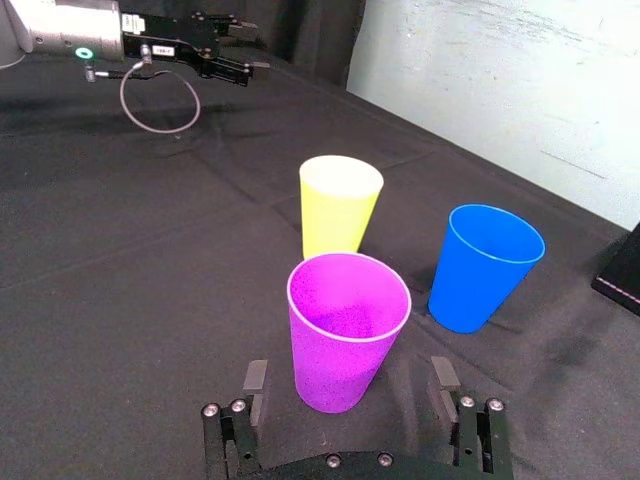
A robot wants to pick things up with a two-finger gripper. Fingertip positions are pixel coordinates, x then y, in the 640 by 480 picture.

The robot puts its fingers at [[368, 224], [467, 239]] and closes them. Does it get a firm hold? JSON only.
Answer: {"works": false, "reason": "finger_hits_object"}

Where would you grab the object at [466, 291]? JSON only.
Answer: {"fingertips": [[424, 240], [540, 291]]}

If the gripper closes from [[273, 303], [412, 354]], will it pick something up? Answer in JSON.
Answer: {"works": true}

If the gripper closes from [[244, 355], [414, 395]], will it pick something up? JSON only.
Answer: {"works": false, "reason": "slips"}

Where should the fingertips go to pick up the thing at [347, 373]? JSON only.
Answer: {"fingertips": [[266, 309], [417, 346]]}

